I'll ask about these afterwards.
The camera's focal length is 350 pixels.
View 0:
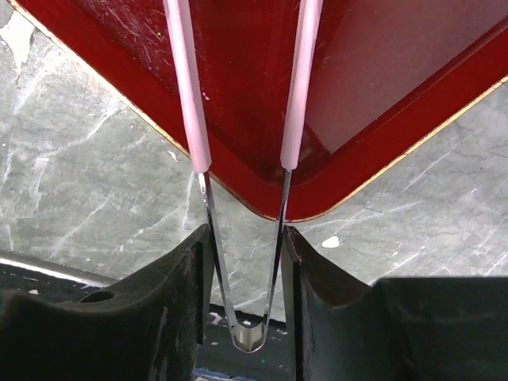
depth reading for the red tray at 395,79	6.0 in
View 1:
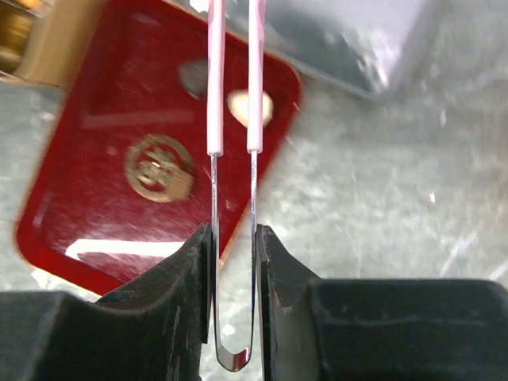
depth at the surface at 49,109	11.0 in
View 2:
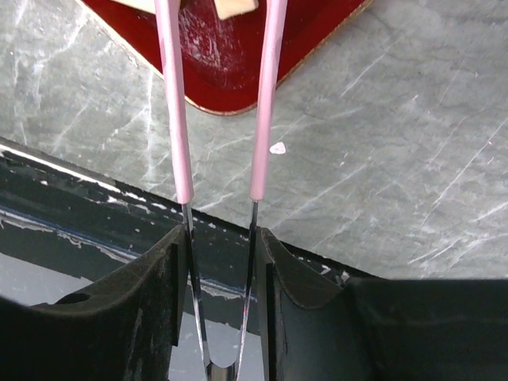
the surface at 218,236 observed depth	10.8 in
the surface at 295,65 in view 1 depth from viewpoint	10.9 in
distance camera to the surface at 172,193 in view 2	9.9 in
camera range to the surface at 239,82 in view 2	7.8 in
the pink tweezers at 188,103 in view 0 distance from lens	4.6 in
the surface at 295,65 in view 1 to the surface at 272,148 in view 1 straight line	2.8 in
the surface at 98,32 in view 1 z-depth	10.1 in
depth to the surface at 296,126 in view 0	4.9 in
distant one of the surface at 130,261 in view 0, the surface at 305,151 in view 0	the surface at 130,261 in view 0
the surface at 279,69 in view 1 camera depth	10.4 in
